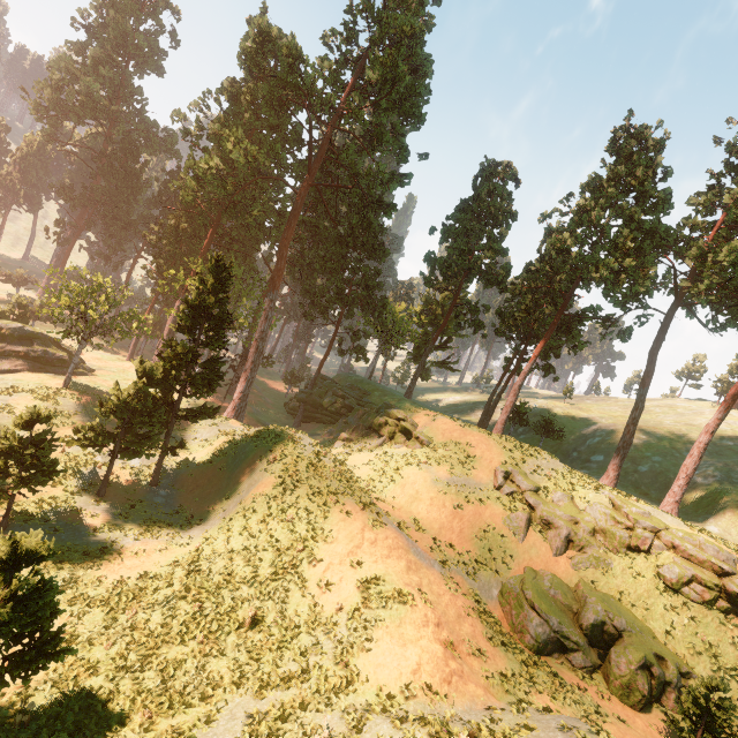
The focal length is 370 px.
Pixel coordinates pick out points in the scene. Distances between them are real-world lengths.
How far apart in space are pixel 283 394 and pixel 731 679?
182ft

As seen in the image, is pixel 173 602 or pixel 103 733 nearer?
pixel 103 733

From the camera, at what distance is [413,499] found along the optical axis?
2623 centimetres

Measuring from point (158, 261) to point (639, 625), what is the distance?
54.6 metres

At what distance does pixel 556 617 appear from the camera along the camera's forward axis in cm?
1845

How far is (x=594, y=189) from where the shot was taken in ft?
103

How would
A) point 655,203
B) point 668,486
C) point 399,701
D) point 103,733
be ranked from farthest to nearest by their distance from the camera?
point 668,486 → point 655,203 → point 399,701 → point 103,733

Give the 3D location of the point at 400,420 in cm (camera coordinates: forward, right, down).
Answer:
(3391, 291, 472)

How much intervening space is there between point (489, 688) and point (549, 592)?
7.54 meters

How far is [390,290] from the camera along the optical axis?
78.3 meters

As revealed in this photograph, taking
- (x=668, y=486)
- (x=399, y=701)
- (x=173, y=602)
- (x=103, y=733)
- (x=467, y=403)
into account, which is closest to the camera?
(x=103, y=733)

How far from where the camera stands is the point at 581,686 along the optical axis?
16766mm

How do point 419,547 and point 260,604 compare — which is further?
point 419,547

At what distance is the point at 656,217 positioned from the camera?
1310 inches

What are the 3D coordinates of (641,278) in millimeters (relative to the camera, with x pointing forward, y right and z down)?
(31109, 22992, -7632)

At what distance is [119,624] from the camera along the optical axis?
14750 mm

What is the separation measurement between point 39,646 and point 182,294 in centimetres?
4101

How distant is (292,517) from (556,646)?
14680 millimetres

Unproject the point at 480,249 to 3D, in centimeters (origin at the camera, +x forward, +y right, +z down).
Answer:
(4172, 1258, -1349)

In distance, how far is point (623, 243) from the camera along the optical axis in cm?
3164

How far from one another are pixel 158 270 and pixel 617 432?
192 ft

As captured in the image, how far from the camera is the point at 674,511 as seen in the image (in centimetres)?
2866

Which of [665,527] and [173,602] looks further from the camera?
[665,527]
